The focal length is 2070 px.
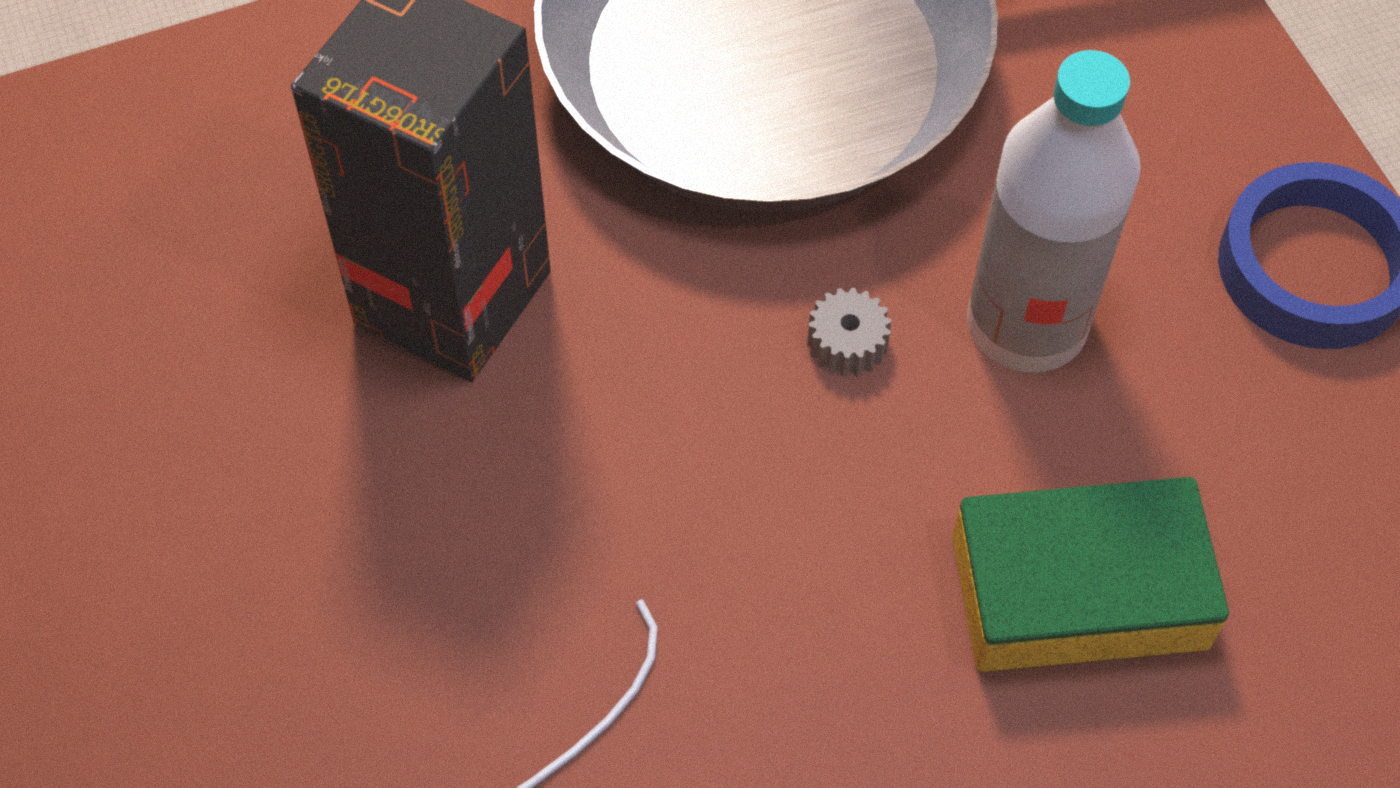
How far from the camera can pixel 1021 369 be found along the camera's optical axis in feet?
3.342

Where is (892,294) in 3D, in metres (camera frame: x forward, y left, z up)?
(1.042, -0.097, 0.050)

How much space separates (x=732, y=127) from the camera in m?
1.088

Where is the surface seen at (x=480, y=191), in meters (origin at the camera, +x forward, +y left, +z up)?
(0.916, 0.097, 0.089)

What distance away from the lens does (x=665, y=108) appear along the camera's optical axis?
109.4 centimetres

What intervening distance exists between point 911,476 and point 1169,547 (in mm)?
129

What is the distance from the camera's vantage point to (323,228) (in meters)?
1.060

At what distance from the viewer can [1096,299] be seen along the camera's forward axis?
3.226ft

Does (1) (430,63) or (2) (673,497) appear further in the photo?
(2) (673,497)

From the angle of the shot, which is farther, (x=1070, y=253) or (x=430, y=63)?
(x=1070, y=253)

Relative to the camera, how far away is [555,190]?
3.517 ft

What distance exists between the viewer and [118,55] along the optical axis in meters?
1.114

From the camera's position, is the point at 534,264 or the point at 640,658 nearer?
the point at 640,658

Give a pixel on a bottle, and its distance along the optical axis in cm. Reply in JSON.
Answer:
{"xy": [1055, 219], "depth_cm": 90.7}

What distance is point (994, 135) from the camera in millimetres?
1091

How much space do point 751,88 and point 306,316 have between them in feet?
0.866

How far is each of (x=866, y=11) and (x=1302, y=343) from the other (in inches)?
11.60

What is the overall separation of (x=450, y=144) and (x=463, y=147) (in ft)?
0.046
